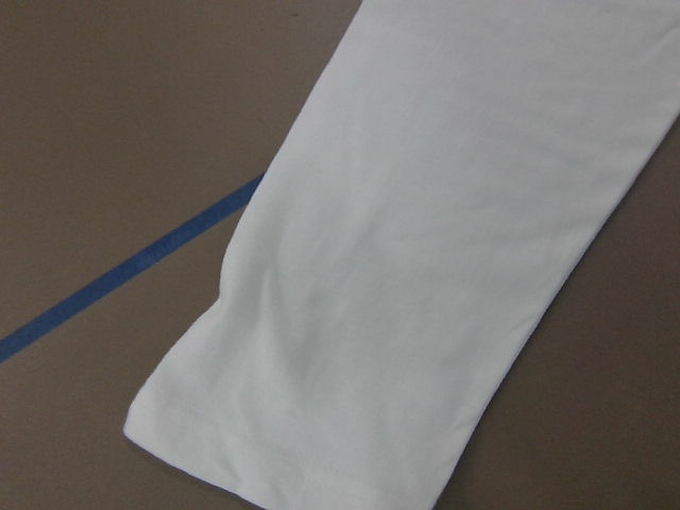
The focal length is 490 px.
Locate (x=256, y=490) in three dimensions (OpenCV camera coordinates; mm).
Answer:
(-33, 92, 196)

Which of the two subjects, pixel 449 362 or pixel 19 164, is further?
pixel 19 164

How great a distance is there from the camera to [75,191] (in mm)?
243

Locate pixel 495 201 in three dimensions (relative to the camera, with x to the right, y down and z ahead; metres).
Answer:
(0.072, -0.026, 0.231)

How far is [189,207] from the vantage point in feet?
0.780

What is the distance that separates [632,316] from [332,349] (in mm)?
130

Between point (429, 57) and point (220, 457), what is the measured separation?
0.710 ft

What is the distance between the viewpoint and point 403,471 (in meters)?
0.195

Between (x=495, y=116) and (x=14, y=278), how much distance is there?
24.3 cm

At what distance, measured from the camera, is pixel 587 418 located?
0.200 m

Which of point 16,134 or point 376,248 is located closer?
point 376,248

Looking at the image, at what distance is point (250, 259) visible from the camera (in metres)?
0.227

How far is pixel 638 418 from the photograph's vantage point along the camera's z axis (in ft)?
0.652

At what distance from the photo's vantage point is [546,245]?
0.223 m

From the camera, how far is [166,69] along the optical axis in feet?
0.865

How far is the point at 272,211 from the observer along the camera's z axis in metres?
0.234

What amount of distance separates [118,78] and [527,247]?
0.226 metres

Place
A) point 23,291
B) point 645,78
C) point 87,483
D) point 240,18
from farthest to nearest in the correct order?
point 240,18
point 645,78
point 23,291
point 87,483

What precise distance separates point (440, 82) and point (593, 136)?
7.9cm

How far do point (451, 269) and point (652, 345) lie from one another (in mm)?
89

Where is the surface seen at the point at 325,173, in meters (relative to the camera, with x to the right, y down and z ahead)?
(-0.007, -0.041, 0.240)

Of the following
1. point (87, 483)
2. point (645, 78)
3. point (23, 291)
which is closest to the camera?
point (87, 483)

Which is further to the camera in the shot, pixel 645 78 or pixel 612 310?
pixel 645 78
